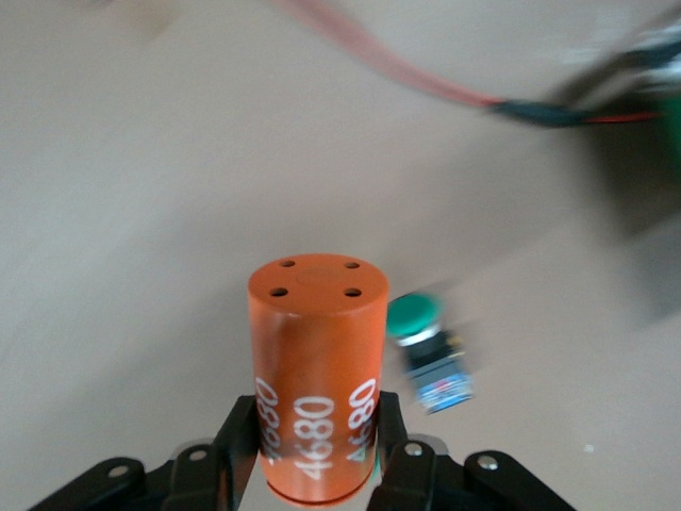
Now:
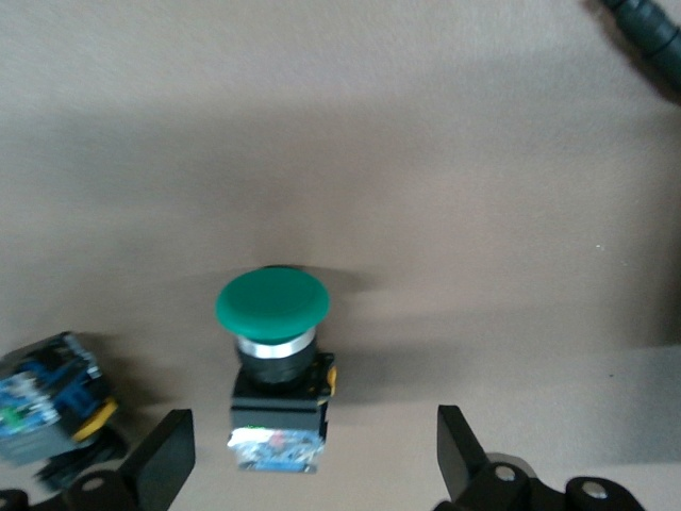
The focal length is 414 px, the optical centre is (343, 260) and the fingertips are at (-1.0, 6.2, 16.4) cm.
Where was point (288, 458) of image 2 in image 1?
[453, 395]
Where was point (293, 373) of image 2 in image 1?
[431, 346]
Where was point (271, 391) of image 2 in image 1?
[425, 360]
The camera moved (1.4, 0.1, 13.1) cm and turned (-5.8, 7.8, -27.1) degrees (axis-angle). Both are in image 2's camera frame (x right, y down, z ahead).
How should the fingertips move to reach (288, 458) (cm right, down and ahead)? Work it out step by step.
Same point in image 1: (453, 395)
Lens distortion: small
Corrected for the turn = (453, 395) rotated by (5.8, -7.8, 27.1) degrees = (334, 370)
Parallax in y = 370 - 458 = -88 px
Pixels from centre = 370 - 260 = 110 px
Depth = (focal length × move down - pixels from centre × move ahead) / parallax = (414 × 0.1 - 110 × 13.1) / (-88) = (41.4 - 1441) / (-88) = -1399.6 / (-88) = 15.9 cm
Right of the camera = (x - centre x) × depth / focal length = (288 - 343) × 15.9 / 414 = -2.1 cm
Down from the camera = (y - centre y) × depth / focal length = (458 - 260) × 15.9 / 414 = 7.6 cm
Offset = (right, down, depth) - fingertips = (-2.1, 7.6, 15.9) - (-1.0, 6.2, 16.4) = (-1.1, 1.4, -0.5) cm
Between the fingers? maybe
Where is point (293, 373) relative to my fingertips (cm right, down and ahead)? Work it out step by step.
Same point in image 1: (431, 346)
Lens distortion: small
Corrected for the turn = (431, 346) rotated by (5.8, -7.8, 27.1) degrees = (337, 320)
Parallax in y = 320 - 373 = -53 px
Pixels from centre = 320 - 260 = 60 px
Depth = (focal length × move down - pixels from centre × move ahead) / parallax = (414 × 0.1 - 60 × 13.1) / (-53) = (41.4 - 786) / (-53) = -744.6 / (-53) = 14.0 cm
Right of the camera = (x - centre x) × depth / focal length = (293 - 343) × 14.0 / 414 = -1.7 cm
Down from the camera = (y - centre y) × depth / focal length = (373 - 260) × 14.0 / 414 = 3.8 cm
Offset = (right, down, depth) - fingertips = (-1.7, 3.8, 14.0) - (-1.0, 6.2, 16.4) = (-0.7, -2.4, -2.4) cm
Between the fingers? no
